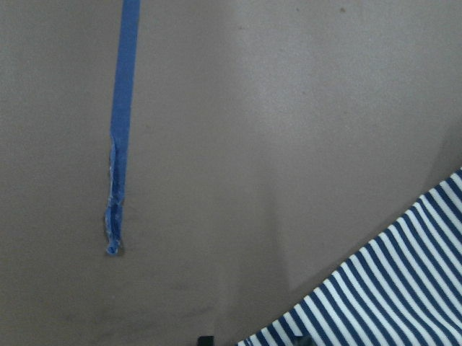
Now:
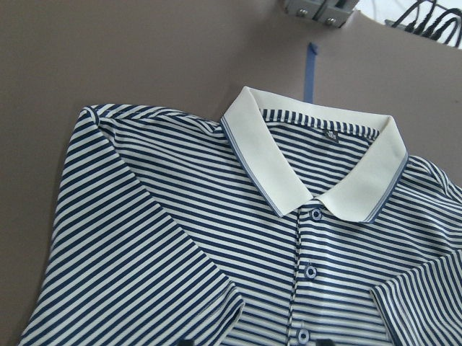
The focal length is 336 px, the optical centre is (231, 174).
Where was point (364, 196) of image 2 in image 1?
out of view
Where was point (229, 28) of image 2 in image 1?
out of view
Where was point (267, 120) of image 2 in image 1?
out of view
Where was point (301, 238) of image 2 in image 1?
out of view
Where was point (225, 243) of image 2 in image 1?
out of view
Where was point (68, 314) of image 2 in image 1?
out of view
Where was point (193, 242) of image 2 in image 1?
out of view
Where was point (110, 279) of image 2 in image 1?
out of view
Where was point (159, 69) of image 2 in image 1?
out of view
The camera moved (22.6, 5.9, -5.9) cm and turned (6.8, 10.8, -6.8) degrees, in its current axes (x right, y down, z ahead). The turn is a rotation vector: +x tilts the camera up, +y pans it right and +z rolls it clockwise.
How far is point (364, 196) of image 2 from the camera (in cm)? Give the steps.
Match in image 1: out of view, so can't triangulate
Depth by eye ≈ 30.4 cm
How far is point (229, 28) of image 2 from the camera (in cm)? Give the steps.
Match in image 1: out of view, so can't triangulate
Depth by eye ≈ 33.2 cm
